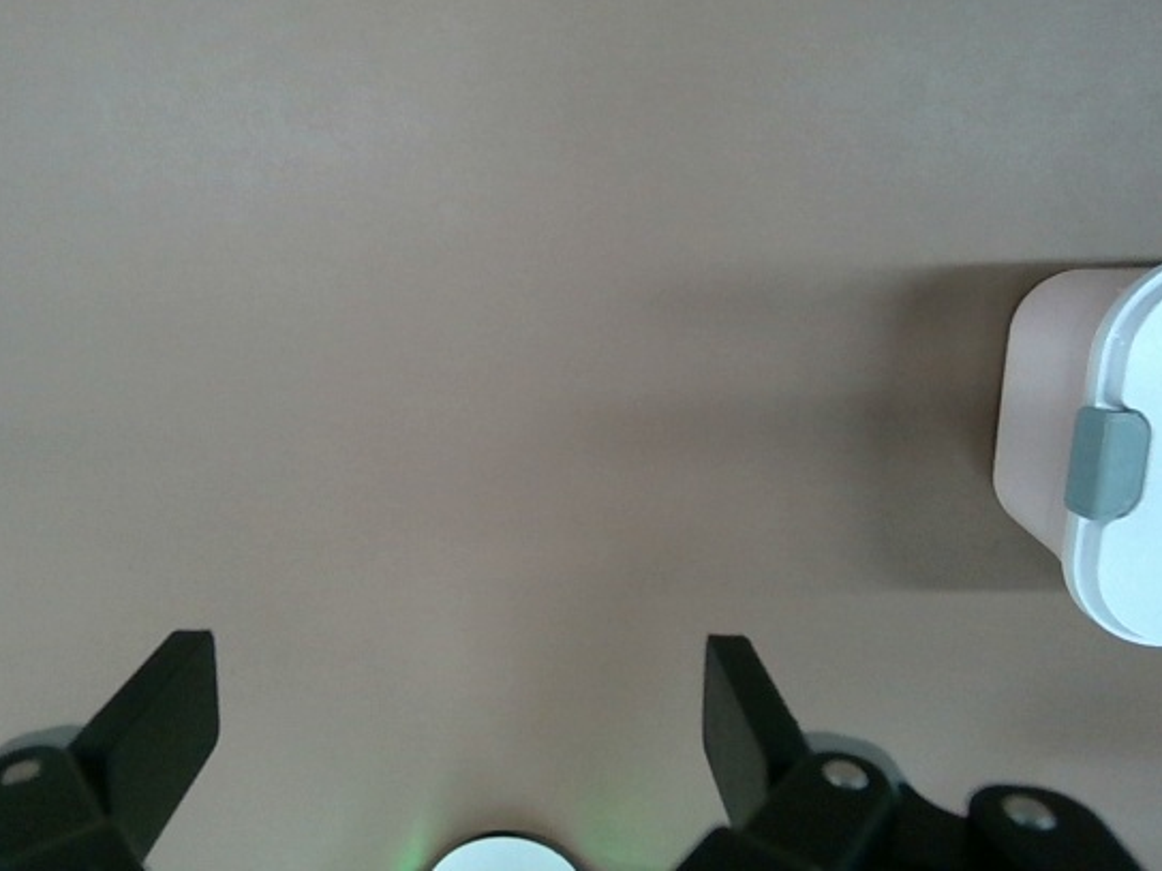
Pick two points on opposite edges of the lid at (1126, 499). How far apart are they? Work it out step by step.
Physical size ~ 20.5 cm
Edge pixels: (1126, 292), (1126, 636)
Size in the image = 636 - 292 = 344 px
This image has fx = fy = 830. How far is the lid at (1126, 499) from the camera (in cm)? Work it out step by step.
Distance from the camera = focal length * physical size / size in the image = 830 * 20.5 / 344 = 49.5 cm
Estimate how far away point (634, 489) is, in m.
0.629
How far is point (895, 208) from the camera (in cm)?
58.5
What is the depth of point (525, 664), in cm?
66.0
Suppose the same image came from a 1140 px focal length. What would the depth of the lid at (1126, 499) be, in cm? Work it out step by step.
Distance from the camera = focal length * physical size / size in the image = 1140 * 20.5 / 344 = 67.9 cm
